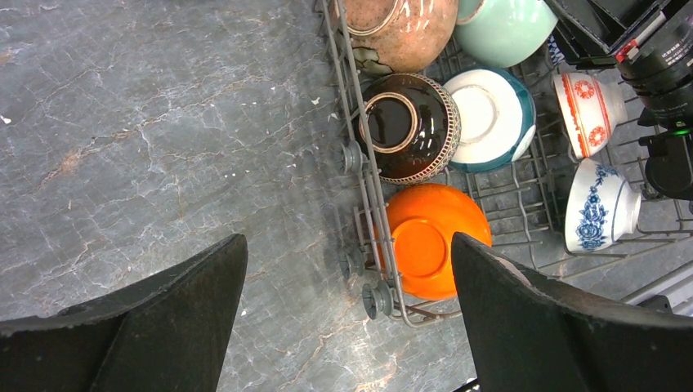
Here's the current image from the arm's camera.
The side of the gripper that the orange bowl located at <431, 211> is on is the right.
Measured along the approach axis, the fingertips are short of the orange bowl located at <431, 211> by 106 mm.
